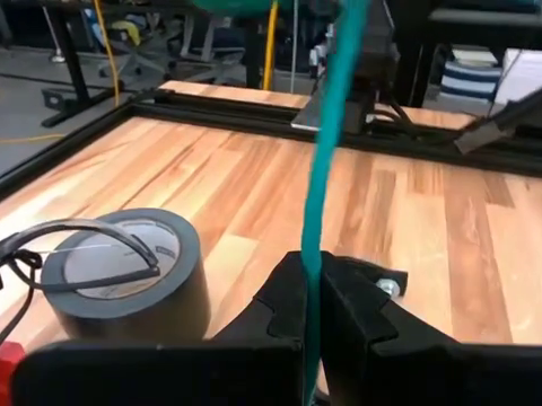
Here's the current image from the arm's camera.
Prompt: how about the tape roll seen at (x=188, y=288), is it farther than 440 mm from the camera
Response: No

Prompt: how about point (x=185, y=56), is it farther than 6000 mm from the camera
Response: No

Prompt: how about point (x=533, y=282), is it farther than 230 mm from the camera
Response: Yes

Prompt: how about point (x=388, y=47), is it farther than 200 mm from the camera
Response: Yes

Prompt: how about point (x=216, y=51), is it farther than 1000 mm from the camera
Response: Yes

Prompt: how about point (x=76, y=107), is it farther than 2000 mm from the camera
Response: Yes

